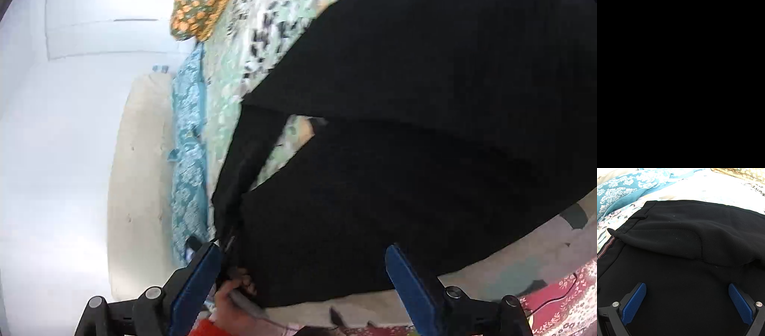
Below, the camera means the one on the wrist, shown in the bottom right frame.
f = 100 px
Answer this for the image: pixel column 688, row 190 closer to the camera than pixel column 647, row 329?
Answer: no
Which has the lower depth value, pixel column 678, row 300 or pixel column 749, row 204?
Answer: pixel column 678, row 300
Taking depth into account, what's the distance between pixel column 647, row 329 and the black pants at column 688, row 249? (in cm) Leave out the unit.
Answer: 10.1
